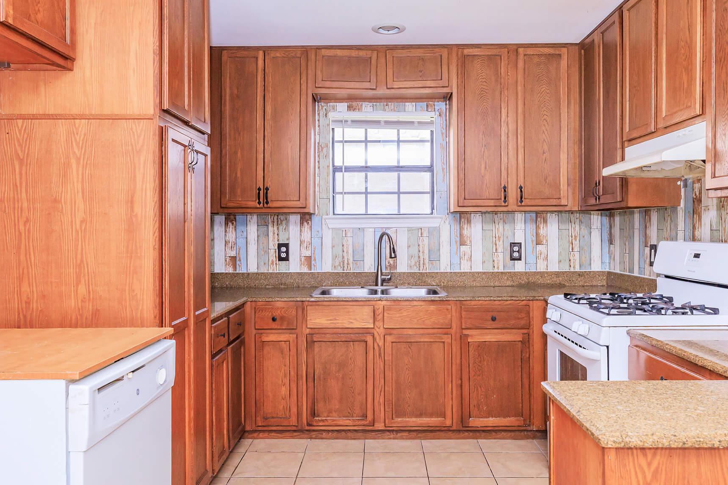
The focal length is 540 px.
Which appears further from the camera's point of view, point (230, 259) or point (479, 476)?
point (230, 259)

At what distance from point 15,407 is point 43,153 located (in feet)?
3.19

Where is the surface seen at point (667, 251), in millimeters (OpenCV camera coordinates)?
(1523, 45, 2563)

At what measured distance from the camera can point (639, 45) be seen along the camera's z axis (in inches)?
97.8

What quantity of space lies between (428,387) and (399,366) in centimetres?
21

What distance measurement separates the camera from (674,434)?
94cm

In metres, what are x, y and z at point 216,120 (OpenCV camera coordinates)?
(-0.91, -0.76, 3.45)

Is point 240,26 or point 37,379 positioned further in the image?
point 240,26

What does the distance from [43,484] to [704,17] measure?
264 cm

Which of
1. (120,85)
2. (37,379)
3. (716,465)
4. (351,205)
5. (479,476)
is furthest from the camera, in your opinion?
(351,205)

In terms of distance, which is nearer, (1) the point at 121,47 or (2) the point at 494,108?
(1) the point at 121,47

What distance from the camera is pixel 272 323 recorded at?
10.5 feet

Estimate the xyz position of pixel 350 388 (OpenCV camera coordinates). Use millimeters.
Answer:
(-68, 864, 3190)

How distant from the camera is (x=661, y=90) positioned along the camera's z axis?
2.28m

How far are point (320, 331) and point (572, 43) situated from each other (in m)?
2.38

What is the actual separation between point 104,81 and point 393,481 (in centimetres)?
216

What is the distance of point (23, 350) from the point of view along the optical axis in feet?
5.30

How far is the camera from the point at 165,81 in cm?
205

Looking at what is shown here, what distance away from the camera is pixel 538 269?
3.62 m

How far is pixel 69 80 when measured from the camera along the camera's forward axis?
2.01 meters

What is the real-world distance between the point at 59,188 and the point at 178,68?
25.3 inches

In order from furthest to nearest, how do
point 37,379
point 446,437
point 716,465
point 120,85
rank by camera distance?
point 446,437, point 120,85, point 37,379, point 716,465

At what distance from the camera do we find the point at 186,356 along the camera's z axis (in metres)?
2.26
